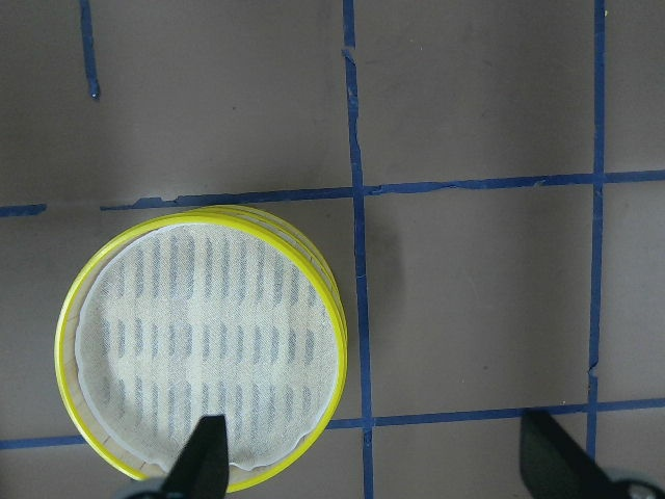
the spot at pixel (4, 212) depth from viewpoint: 0.47 meters
camera depth of the spot at pixel (617, 166): 0.47 meters
far object the spot at pixel (115, 387) vs the spot at pixel (425, 367): the spot at pixel (425, 367)
